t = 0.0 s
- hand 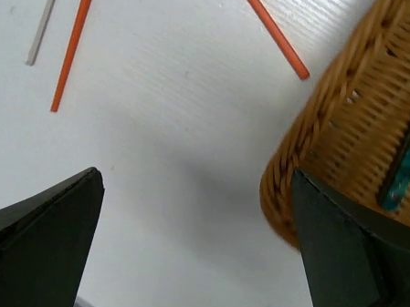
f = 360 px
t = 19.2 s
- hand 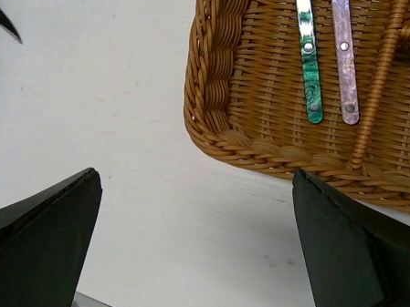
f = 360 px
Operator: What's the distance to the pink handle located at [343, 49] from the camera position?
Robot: 25.8 centimeters
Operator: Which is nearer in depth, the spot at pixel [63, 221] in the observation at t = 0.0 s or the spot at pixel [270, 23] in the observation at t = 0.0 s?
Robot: the spot at pixel [63, 221] in the observation at t = 0.0 s
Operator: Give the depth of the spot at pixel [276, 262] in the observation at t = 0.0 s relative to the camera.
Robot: 28.5 centimeters
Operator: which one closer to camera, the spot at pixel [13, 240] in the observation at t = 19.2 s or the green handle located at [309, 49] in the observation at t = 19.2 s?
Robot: the spot at pixel [13, 240] in the observation at t = 19.2 s
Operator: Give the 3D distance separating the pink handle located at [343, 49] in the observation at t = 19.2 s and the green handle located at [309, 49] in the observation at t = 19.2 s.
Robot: 2.5 centimeters
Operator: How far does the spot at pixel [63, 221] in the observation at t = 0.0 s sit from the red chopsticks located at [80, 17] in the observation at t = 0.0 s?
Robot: 19.8 centimeters
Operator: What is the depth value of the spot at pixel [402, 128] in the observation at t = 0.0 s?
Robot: 23.1 centimeters
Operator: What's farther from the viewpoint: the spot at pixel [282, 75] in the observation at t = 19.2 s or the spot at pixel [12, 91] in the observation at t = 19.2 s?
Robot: the spot at pixel [12, 91] in the observation at t = 19.2 s
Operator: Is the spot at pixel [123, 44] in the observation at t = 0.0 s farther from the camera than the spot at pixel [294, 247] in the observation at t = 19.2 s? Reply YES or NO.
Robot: NO
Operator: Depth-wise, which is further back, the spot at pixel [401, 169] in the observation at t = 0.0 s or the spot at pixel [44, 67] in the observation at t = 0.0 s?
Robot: the spot at pixel [44, 67] in the observation at t = 0.0 s
